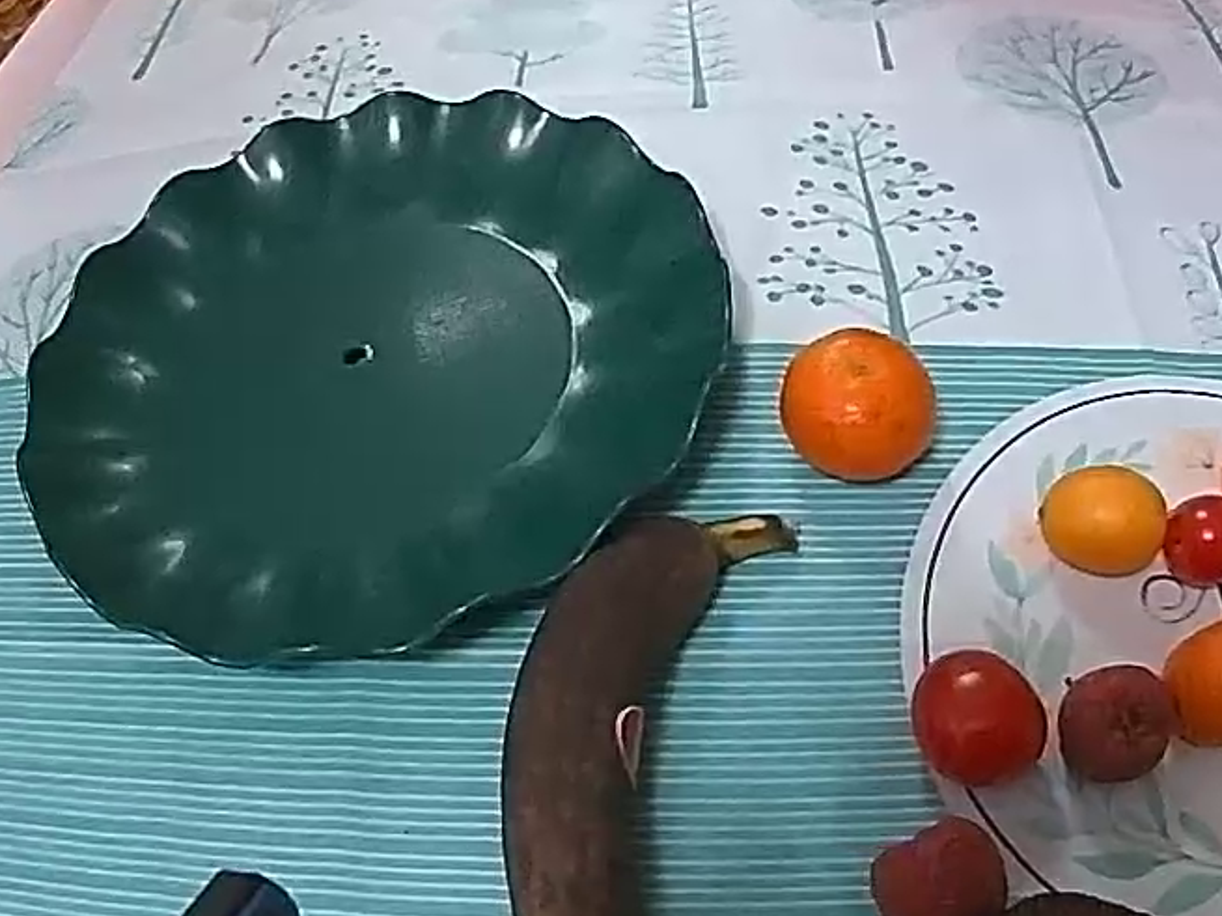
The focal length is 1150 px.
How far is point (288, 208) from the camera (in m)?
0.390
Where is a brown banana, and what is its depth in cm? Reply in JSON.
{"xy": [583, 773], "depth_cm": 26.5}
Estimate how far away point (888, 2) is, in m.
0.489
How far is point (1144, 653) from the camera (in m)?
0.317
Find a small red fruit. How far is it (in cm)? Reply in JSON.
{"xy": [937, 879], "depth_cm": 25.7}
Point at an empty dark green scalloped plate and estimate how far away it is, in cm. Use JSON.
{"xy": [377, 381], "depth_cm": 35.4}
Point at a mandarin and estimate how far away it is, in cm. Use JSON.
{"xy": [857, 403], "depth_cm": 32.0}
